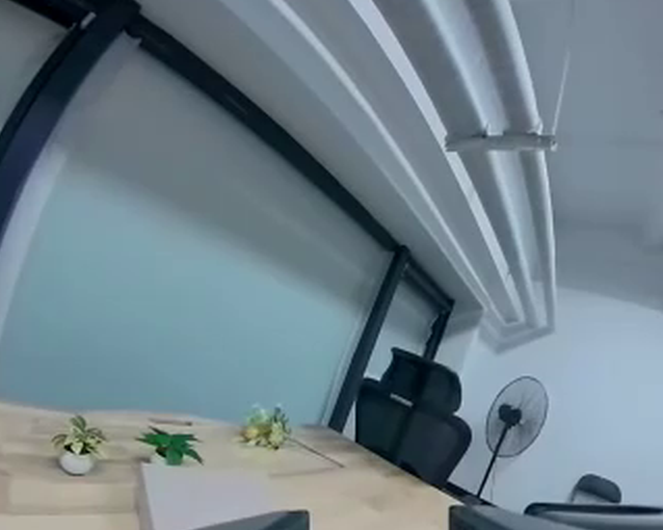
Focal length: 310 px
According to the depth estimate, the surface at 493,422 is 2.37 m from the camera.
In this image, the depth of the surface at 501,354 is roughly 2.74 m.
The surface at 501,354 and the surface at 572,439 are 1.08 m apart.
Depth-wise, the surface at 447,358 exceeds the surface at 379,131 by 0.98 m.
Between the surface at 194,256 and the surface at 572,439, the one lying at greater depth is the surface at 572,439.
